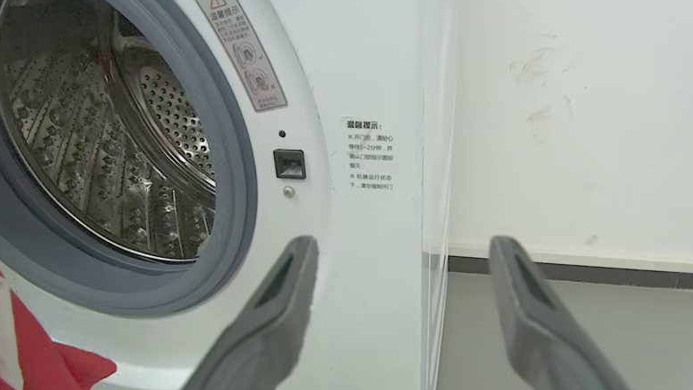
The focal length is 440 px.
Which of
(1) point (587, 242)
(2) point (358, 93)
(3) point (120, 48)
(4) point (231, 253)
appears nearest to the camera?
(2) point (358, 93)

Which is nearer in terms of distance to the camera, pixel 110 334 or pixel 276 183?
pixel 276 183

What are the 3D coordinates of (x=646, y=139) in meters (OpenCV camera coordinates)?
(0.550, -0.105, 0.752)

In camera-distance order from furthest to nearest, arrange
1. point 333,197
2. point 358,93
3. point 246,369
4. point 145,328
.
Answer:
point 145,328, point 333,197, point 358,93, point 246,369

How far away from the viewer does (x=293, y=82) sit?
0.304 metres

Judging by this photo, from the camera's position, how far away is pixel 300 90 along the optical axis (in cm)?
30.5

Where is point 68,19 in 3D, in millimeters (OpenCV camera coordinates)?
(-367, -233, 630)

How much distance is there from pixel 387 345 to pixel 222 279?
0.158m

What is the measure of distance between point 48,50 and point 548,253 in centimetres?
91.7

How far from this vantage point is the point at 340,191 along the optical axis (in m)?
0.306

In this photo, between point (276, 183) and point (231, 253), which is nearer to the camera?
point (276, 183)

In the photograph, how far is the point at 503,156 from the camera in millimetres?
851

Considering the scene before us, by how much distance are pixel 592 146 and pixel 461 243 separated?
33.3cm

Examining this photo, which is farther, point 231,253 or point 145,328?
point 145,328

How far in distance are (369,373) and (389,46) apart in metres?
0.270

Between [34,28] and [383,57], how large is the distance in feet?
1.582

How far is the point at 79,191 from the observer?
0.660m

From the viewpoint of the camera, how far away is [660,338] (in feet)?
2.411

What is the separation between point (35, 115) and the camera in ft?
2.085

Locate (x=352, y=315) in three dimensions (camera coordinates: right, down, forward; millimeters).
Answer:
(5, 98, 352)

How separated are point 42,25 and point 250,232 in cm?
41.3

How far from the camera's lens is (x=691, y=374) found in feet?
2.151

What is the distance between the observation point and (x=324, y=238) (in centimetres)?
33.1
